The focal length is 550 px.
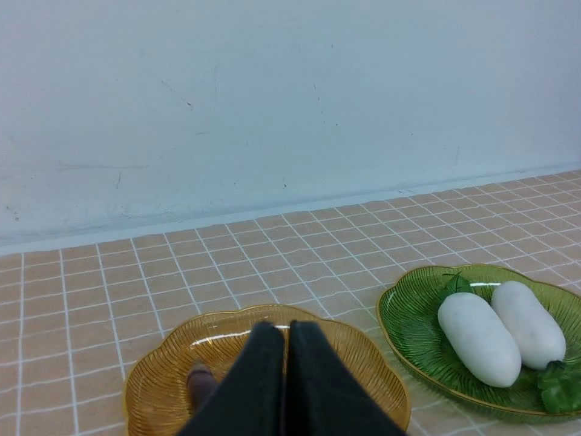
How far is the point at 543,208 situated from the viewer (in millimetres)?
991

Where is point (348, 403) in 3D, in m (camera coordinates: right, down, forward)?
(0.009, 0.028, 0.082)

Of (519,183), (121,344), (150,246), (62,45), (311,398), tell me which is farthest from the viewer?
(519,183)

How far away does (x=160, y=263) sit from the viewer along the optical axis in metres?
0.750

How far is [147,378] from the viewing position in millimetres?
513

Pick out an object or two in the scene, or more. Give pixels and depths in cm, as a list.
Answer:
- green plate (413, 314): 63.7 cm
- amber plate (158, 375): 52.3 cm

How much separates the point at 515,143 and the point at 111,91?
0.761m

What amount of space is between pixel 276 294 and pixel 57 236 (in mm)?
347

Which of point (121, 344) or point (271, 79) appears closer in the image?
point (121, 344)

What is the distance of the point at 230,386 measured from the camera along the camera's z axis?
0.282 ft

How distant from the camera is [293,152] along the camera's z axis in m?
0.893

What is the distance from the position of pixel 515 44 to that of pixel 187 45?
0.577 m

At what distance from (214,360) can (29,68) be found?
1.433ft

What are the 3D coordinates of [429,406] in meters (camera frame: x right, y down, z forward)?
(0.133, 0.181, 0.529)

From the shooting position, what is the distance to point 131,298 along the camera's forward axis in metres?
0.669

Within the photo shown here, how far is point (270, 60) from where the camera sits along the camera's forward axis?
80.3 cm

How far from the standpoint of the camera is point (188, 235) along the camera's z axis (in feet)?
2.708
